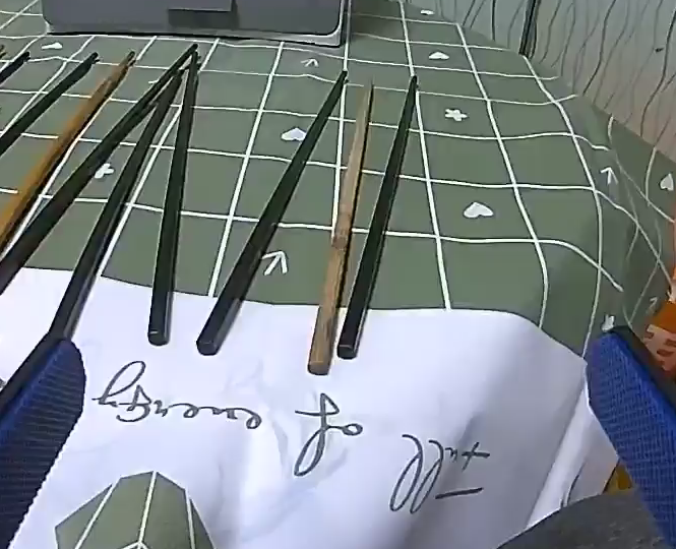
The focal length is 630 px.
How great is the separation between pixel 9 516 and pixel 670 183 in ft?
1.536

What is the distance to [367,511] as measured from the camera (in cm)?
19.4

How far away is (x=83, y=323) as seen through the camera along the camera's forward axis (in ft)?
0.755

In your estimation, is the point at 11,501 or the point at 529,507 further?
the point at 529,507

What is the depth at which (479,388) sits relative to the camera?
234 mm

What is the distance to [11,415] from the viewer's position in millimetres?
85

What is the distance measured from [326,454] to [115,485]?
6.8 cm

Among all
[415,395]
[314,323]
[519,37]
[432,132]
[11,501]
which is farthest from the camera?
[519,37]

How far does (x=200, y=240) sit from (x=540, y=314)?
15.4 centimetres

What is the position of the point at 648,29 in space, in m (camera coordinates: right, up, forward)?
(0.387, 0.288, 0.661)

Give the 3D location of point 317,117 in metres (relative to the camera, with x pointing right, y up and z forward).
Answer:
(-0.012, 0.091, 0.356)

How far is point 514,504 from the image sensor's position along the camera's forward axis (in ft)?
0.866

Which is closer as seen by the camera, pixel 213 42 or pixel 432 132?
pixel 432 132

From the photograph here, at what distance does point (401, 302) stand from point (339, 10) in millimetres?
268

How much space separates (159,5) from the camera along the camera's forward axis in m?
0.416

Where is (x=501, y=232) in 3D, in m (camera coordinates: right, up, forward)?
(0.079, 0.019, 0.296)

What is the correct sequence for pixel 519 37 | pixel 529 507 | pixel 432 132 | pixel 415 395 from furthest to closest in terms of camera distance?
pixel 519 37, pixel 432 132, pixel 529 507, pixel 415 395

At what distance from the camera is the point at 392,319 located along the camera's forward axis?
24.9cm

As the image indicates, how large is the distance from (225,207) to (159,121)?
3.35 inches

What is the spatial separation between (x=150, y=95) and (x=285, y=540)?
0.271 m

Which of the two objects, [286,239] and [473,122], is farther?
[473,122]

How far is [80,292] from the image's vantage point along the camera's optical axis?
24.0 cm

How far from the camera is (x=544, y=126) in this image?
0.369 metres
